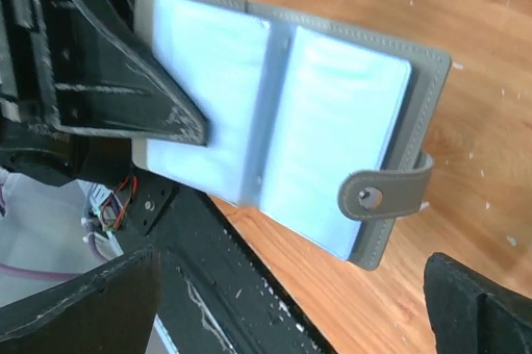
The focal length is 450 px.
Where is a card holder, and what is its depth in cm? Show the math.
Position in the image: (321, 116)
Endpoints: (249, 205), (301, 13)
Span in pixels = √((301 - 249)² + (205 - 13)²) = 199 px
Physical span ≈ 9.9 cm
Depth = focal length · physical span / span in pixels = 450 · 9.9 / 199 = 22.4 cm
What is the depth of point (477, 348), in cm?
9.9
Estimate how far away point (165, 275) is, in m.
0.446
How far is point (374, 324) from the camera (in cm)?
31.0
